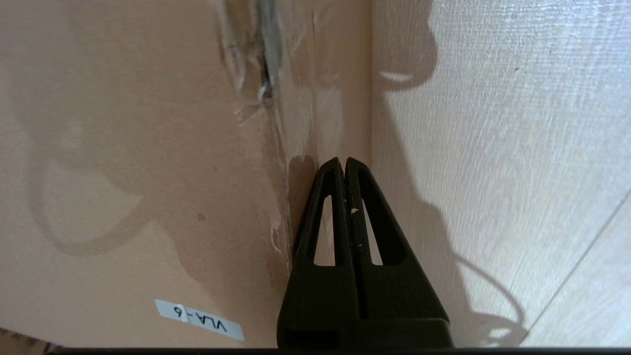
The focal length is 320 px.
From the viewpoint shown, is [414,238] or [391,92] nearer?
[391,92]

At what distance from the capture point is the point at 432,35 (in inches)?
7.65

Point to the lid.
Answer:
(123, 172)

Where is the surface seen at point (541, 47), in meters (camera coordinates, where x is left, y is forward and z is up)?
(-0.128, 0.180, 0.075)

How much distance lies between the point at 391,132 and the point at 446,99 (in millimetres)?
49

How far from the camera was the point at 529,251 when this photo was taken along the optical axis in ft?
0.958

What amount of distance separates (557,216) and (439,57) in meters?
0.169

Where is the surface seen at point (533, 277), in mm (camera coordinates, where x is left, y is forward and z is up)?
(-214, 313, -98)

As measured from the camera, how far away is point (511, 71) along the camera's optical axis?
195 mm

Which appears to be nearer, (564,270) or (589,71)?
(589,71)

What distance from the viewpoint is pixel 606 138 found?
20.6cm

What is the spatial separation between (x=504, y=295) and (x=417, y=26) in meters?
0.304

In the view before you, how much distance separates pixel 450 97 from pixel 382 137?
0.060m

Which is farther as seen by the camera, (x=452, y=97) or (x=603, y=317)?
(x=603, y=317)

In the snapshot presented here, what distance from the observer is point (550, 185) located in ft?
0.789

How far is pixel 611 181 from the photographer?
0.733 ft

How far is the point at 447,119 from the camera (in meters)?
0.229

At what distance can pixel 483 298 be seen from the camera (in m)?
0.361
